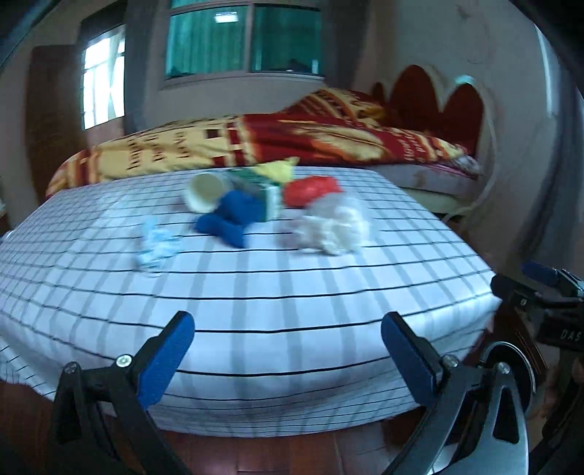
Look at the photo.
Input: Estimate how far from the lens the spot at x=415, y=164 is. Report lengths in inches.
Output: 27 inches
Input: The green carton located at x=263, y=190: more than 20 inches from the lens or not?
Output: No
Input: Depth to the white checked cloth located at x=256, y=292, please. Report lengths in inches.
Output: 8 inches
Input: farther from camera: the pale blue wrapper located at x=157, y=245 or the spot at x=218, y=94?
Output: The spot at x=218, y=94
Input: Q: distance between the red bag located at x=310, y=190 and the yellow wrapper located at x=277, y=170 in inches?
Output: 4 inches
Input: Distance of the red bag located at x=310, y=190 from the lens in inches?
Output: 14 inches
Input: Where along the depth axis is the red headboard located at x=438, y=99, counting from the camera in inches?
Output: 34 inches
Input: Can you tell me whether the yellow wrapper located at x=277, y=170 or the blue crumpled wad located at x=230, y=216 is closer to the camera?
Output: The blue crumpled wad
